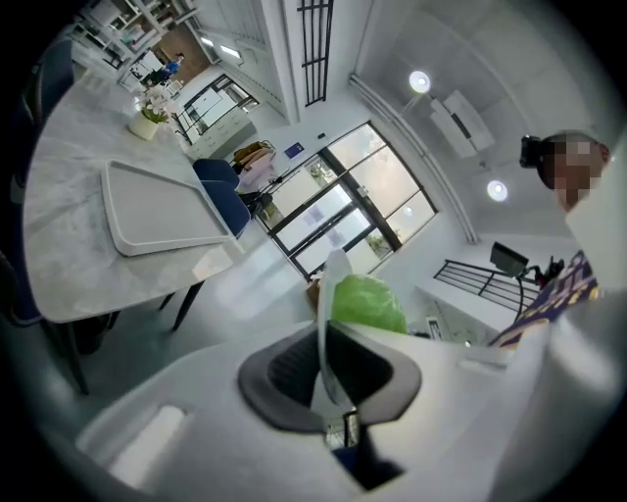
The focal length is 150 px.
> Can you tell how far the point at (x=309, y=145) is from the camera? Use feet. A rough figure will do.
12
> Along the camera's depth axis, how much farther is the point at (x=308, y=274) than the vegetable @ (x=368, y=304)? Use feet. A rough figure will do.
13
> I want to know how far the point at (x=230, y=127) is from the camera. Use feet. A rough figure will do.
9
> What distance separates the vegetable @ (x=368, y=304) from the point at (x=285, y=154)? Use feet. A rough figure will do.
14
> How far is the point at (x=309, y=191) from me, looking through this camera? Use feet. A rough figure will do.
13
